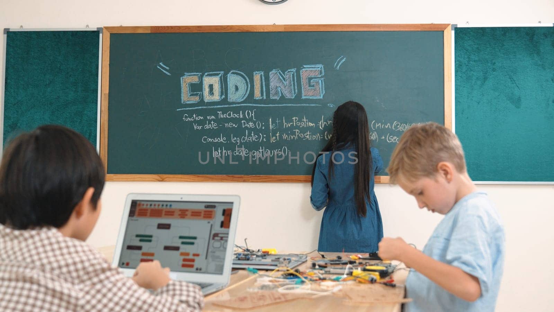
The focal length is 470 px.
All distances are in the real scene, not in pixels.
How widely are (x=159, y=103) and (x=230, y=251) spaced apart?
218cm

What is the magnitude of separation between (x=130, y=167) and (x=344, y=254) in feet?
6.33

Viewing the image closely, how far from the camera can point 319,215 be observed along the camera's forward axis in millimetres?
3217

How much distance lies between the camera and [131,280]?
0.93 metres

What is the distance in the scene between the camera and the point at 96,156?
1003 millimetres

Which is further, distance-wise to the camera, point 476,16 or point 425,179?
point 476,16

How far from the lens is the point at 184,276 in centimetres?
138

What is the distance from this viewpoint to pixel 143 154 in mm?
3324

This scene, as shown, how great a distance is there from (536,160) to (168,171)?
252 centimetres

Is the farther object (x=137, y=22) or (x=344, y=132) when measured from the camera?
(x=137, y=22)

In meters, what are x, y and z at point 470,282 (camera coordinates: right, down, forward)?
(0.48, 0.31, 1.15)

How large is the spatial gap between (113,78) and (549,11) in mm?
3070

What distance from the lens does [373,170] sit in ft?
9.23

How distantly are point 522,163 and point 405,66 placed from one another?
102 centimetres

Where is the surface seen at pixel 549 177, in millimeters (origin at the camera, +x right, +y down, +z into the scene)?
(1817, 142, 3113)

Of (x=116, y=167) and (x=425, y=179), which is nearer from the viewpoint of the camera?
(x=425, y=179)

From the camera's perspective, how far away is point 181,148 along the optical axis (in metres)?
3.31

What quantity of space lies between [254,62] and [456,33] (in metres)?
1.40

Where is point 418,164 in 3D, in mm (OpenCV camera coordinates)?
(402, 24, 1331)

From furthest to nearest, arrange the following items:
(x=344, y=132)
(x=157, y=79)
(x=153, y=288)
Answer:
(x=157, y=79), (x=344, y=132), (x=153, y=288)

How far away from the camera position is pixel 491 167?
10.3 ft

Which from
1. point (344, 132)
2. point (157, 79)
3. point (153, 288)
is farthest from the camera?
point (157, 79)

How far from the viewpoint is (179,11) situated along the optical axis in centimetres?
337
